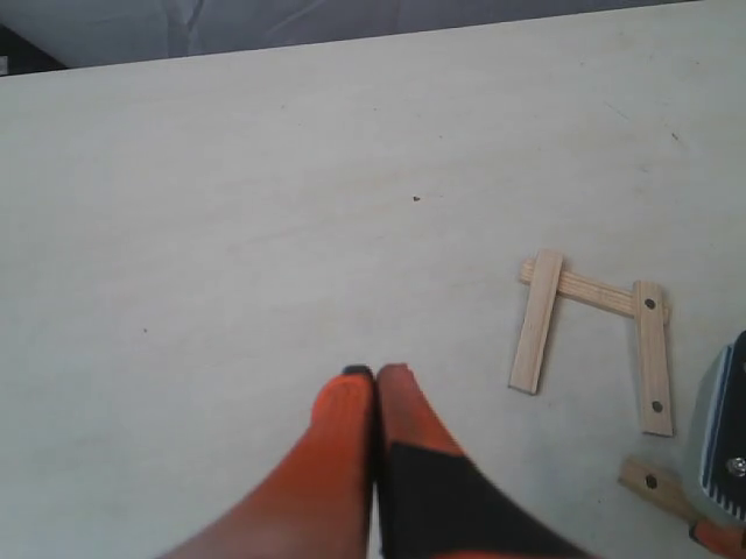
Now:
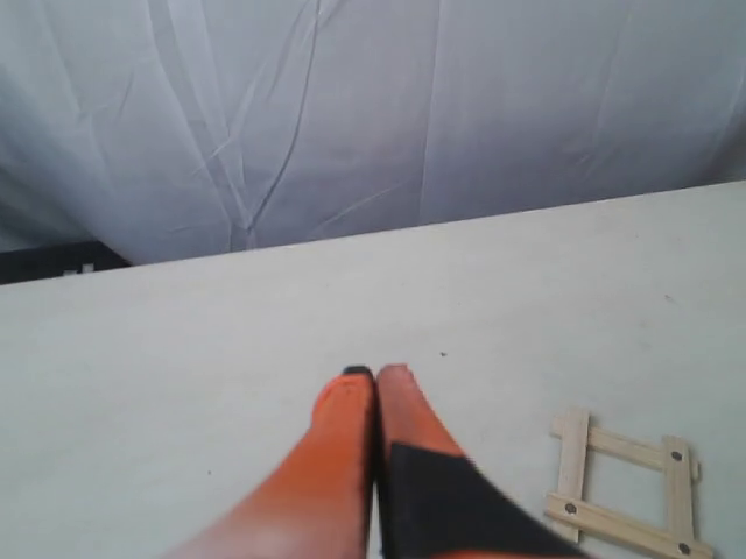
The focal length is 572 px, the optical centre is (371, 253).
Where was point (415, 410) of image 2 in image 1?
on the gripper
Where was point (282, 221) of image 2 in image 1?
[229, 15]
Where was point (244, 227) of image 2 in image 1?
[183, 22]
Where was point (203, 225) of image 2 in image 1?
[132, 16]
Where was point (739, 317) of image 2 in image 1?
[739, 151]
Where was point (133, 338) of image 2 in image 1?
[52, 163]
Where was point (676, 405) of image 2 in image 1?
[656, 249]
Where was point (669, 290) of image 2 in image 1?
[669, 117]
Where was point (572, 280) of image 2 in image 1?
[564, 103]
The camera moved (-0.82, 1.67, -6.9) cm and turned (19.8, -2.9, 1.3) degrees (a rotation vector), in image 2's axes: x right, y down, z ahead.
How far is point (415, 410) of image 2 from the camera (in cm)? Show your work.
In image 1: it moves with the camera, so can't triangulate
Depth by eye ≈ 9.5 cm
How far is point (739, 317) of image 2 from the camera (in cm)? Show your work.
In image 1: (739, 151)
Lens distortion: small
Corrected for the turn = (739, 151) rotated by (-19.8, 2.9, -1.3) degrees = (780, 342)
Parallax in x = 780 − 739 = 41 px
Pixels from centre = 780 − 371 = 409 px
Depth = (focal length × move right − pixels from centre × move ahead) / parallax = (572 × (-0.82) − 409 × (-6.9)) / 41 = (-469.04 − (-2822.1)) / 41 = 2353.06 / 41 = 57.4 cm
